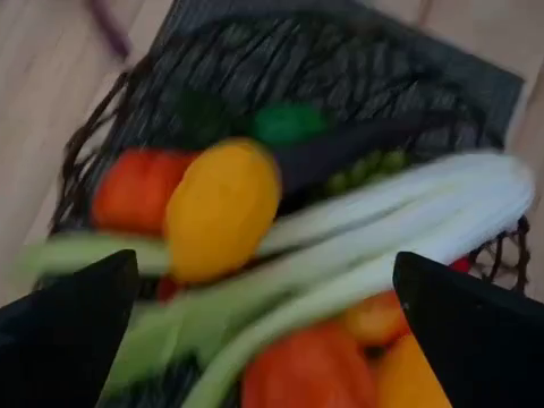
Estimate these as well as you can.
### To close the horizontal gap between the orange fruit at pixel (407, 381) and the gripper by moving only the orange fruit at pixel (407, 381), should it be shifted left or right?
left

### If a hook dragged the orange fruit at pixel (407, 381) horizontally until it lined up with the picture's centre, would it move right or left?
left

